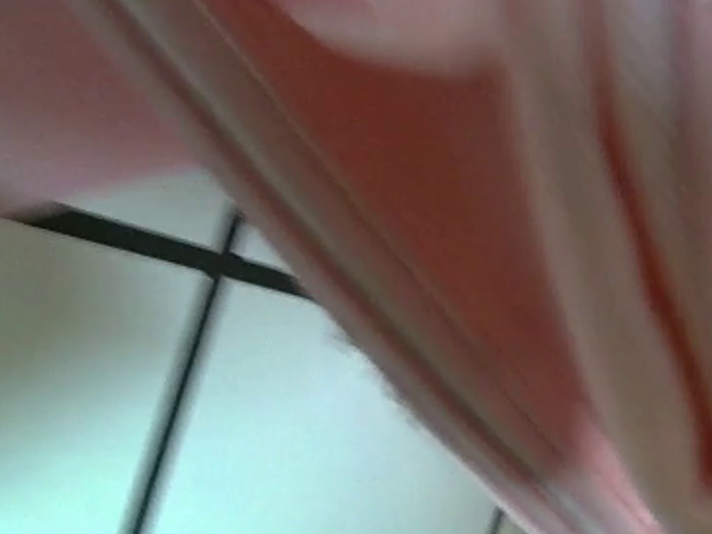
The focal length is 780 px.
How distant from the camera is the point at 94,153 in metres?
0.111

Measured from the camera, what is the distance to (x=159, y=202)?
119 mm

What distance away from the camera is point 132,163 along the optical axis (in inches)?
4.52

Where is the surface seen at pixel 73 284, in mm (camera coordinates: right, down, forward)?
(-39, 3, 113)

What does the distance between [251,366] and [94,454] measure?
2.8 centimetres

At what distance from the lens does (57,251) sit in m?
0.111

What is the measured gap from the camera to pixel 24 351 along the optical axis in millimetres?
111

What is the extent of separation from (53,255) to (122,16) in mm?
33

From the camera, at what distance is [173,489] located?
0.131 meters

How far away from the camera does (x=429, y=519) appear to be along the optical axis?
0.573ft

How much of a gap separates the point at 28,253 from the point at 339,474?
2.90 inches

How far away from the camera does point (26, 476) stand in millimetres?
115

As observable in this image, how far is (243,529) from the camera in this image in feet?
0.464

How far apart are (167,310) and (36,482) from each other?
31 mm

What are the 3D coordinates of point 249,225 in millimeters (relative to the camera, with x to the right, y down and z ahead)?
(-17, -7, 129)

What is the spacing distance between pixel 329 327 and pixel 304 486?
0.031 m

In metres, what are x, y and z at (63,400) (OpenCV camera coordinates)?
(-0.041, 0.019, 0.116)
